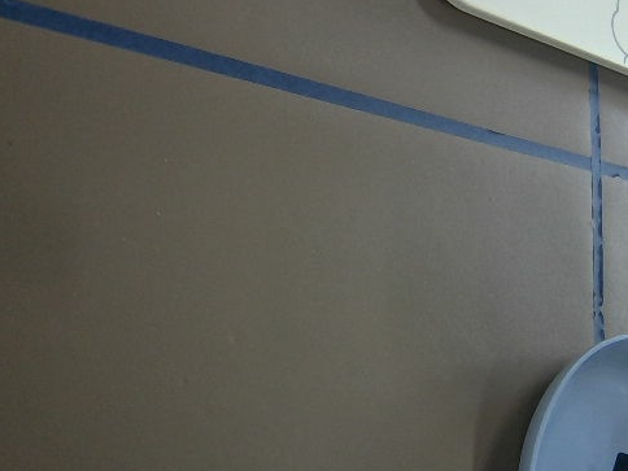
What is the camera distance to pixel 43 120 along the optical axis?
0.875 ft

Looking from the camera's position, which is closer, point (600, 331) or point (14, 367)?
point (14, 367)

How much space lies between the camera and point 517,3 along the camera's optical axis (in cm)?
40.3

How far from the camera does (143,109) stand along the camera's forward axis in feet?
0.94

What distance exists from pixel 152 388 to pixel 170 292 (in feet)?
0.14

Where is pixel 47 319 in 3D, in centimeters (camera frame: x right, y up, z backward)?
(-11.0, -3.5, -25.8)

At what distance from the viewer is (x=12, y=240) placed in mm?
256

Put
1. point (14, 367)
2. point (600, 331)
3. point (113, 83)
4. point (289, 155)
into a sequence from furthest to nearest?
point (600, 331) → point (289, 155) → point (113, 83) → point (14, 367)

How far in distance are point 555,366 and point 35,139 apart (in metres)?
0.32

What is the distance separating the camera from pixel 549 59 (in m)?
0.41

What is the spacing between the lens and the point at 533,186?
392 mm

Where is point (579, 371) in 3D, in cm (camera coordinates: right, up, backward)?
(16.7, -8.6, -37.1)

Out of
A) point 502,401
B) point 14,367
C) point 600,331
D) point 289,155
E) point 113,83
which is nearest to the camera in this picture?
point 14,367

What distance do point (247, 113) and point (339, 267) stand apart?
0.305ft

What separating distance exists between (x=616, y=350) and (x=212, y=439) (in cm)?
26.4

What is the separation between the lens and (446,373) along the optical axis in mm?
344

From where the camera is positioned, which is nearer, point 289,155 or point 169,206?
point 169,206

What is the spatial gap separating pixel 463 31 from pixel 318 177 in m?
0.15

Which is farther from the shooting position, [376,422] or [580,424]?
[580,424]

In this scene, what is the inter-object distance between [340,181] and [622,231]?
234 mm

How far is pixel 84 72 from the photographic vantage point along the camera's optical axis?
0.28 metres

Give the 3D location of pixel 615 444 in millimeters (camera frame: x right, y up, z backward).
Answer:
(201, -139, -391)

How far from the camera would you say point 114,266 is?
0.27 metres
